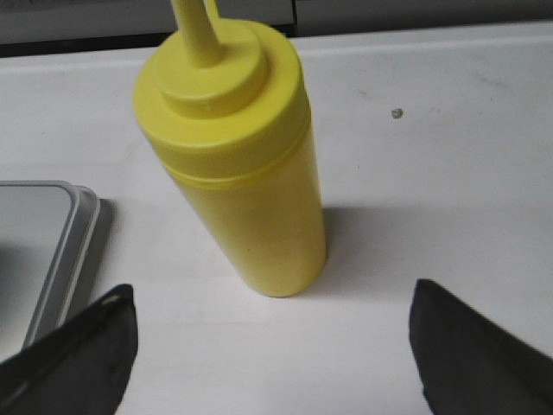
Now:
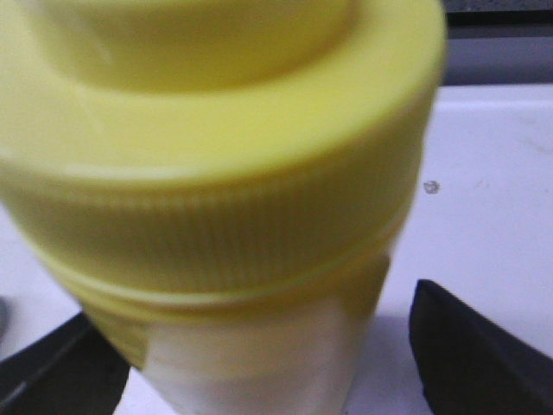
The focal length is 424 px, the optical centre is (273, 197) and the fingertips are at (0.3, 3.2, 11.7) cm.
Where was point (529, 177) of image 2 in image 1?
[471, 103]
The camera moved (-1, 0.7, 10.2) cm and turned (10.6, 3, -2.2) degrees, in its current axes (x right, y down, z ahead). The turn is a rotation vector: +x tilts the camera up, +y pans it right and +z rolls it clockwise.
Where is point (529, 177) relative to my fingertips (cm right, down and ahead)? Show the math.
Match in image 1: (471, 103)
Lens distortion: small
Without the rotation = (471, 103) rotated by (-10.6, -3, 2.2) degrees = (442, 191)
Parallax in x = 442 − 529 = -87 px
Pixels from centre = 442 − 273 = 169 px
Depth = (focal length × move right − pixels from centre × move ahead) ÷ parallax = (424 × (-1) − 169 × 10.2) ÷ (-87) = (-424 − 1723.8) ÷ (-87) = -2147.8 ÷ (-87) = 24.7 cm
Right of the camera ≈ 14.7 cm
Down from the camera ≈ -1.1 cm
From the fingertips = (right, down, depth) − fingertips = (14.7, -1.1, 24.7) − (0.3, 3.2, 11.7) = (14.4, -4.3, 13.0) cm
Would closing now pinch that exact spot? no
